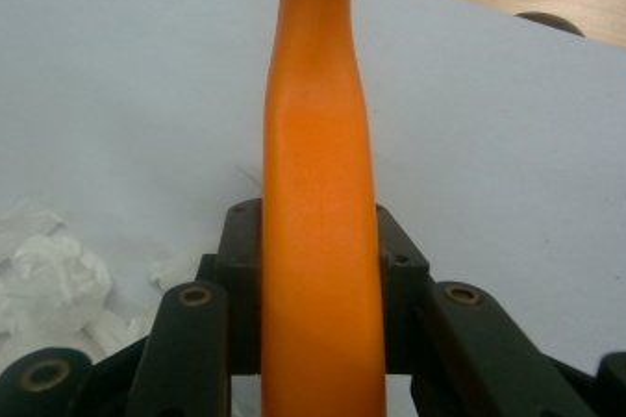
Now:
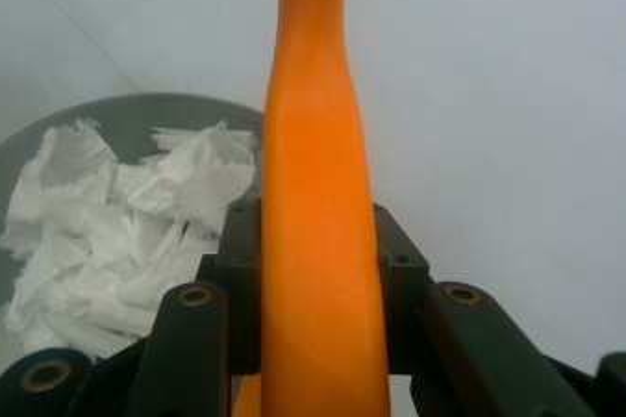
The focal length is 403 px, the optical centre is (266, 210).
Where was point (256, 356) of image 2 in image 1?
on the gripper
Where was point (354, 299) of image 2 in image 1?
moved
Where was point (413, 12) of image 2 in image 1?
[76, 31]
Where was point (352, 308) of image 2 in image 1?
moved
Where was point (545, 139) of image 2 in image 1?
[199, 148]
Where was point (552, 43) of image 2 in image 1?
[217, 37]
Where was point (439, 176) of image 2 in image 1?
[82, 220]
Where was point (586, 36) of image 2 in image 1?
[250, 22]
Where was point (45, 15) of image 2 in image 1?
out of view
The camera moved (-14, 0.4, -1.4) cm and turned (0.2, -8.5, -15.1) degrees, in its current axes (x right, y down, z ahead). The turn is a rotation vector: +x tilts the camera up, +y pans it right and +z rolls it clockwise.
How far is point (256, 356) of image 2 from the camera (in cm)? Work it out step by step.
Same point in image 1: it moves with the camera, so can't triangulate
Depth ≈ 8.0 cm
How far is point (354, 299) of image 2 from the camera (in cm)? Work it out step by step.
Same point in image 1: it moved, so can't triangulate
Depth ≈ 7.6 cm
